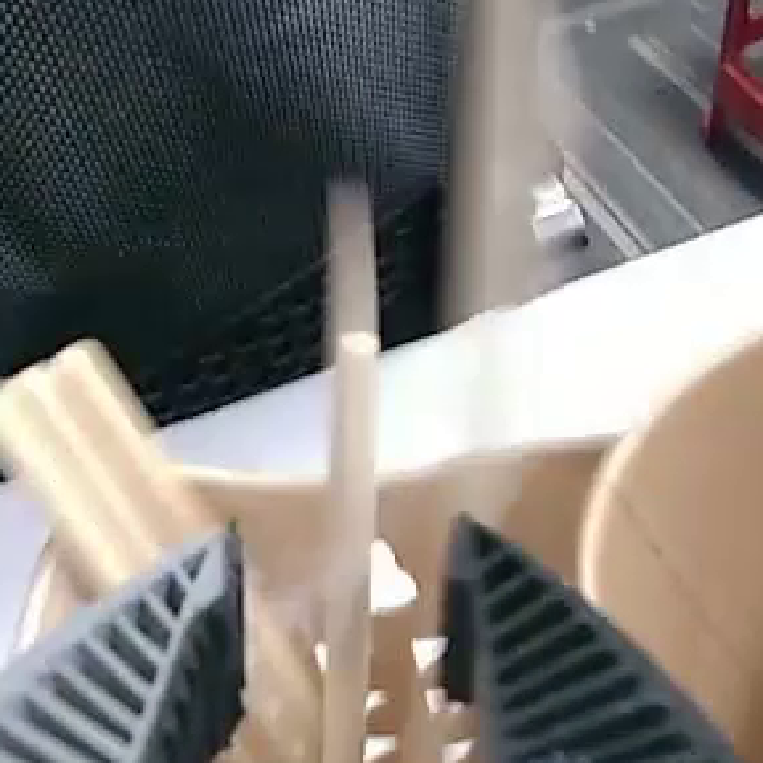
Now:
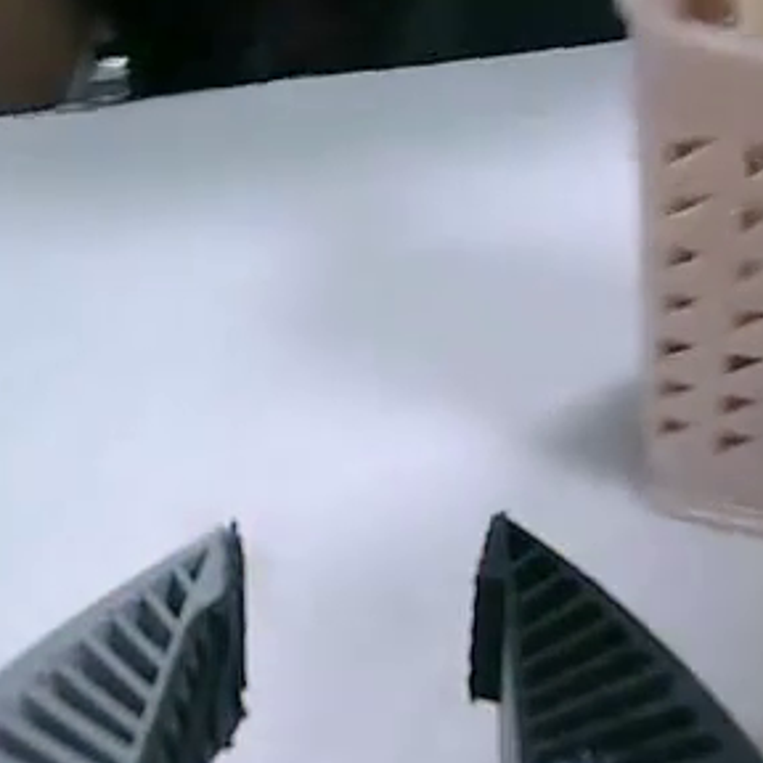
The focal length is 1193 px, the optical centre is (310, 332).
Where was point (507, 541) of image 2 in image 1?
on the gripper
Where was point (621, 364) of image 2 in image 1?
out of view
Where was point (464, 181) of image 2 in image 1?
hidden
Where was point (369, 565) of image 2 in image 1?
out of view
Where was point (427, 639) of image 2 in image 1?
out of view
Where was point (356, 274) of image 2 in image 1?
out of view
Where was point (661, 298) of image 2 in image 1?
out of view
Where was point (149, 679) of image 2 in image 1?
on the gripper
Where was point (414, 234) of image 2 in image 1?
out of view
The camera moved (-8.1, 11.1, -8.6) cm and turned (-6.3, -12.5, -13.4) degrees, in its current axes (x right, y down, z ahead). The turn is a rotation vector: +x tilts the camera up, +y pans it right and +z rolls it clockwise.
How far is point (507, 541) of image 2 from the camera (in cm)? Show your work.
Same point in image 1: it moves with the camera, so can't triangulate
Depth by eye ≈ 13.0 cm
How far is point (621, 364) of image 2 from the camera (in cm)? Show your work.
Same point in image 1: out of view, so can't triangulate
Depth by eye ≈ 37.0 cm
